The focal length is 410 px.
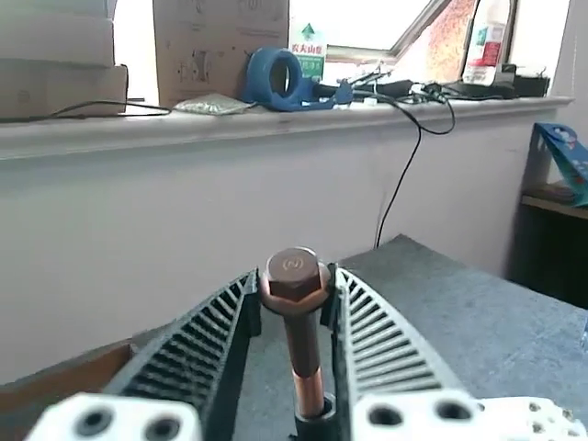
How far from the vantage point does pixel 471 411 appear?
70 mm

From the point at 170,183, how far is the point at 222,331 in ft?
1.318

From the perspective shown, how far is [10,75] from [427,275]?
601 millimetres

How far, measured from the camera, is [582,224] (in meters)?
1.071

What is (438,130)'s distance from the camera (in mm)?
726

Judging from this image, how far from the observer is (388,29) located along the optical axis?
1133mm

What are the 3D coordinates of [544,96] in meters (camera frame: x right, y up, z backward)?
(0.561, 0.276, -0.928)

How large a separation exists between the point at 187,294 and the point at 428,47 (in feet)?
3.298

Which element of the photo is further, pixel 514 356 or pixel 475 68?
pixel 475 68

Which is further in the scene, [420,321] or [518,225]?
[518,225]

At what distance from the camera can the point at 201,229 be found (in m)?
0.522

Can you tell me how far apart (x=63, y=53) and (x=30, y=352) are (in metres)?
0.306

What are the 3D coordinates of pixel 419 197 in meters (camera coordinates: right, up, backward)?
(0.237, 0.041, -0.779)

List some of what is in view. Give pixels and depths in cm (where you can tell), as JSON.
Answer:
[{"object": "black sleeve", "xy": [312, 429]}, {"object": "bolt", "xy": [301, 340], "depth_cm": 11.8}]

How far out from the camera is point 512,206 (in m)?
1.026

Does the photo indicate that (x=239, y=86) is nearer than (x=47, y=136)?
No

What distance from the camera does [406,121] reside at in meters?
0.671

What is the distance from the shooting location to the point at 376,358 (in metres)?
0.084
